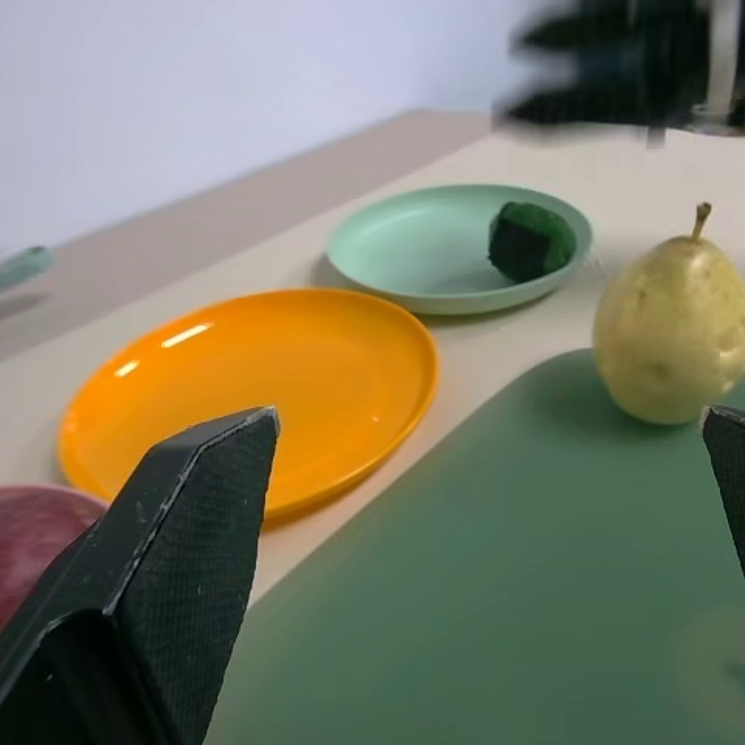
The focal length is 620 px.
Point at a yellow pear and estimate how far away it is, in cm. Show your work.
Location: (677, 318)
Edges: (608, 388), (741, 276)
Apparent span = √((741 − 608)² + (388 − 276)²) = 174 px
True span ≈ 7.3 cm
Depth = focal length × true span / apparent span = 620 × 7.3 / 174 = 26.0 cm
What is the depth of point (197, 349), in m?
0.39
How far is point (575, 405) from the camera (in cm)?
31.5
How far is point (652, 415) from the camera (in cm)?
27.8
